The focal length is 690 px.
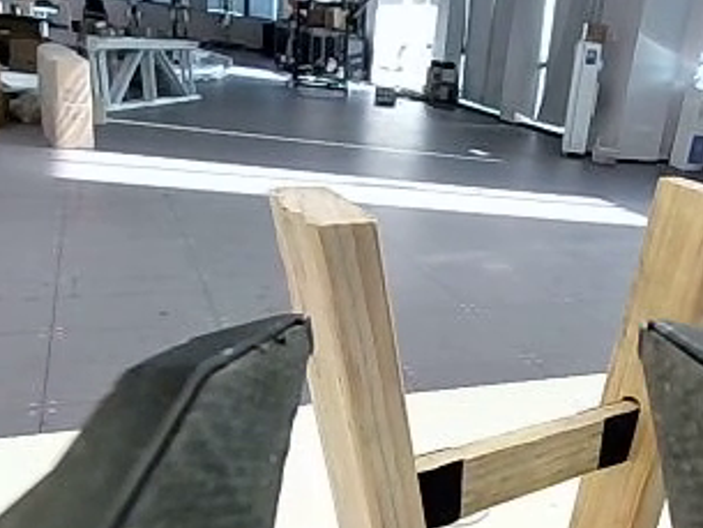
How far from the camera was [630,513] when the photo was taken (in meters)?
0.276

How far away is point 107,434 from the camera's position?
0.071 m

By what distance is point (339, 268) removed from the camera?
18.7cm

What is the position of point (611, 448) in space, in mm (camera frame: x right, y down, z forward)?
(107, 77, 272)

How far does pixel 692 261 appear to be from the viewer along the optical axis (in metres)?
0.248

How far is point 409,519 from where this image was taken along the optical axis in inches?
8.66

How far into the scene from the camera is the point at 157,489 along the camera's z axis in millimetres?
65

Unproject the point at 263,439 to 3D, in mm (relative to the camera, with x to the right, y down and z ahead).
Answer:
(-10, 21, 87)

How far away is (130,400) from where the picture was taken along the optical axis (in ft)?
0.246

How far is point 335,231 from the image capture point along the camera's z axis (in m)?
0.183

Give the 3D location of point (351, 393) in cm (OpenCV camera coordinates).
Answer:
(0.0, 3.7, 20.1)

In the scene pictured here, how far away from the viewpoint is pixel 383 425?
0.207 meters
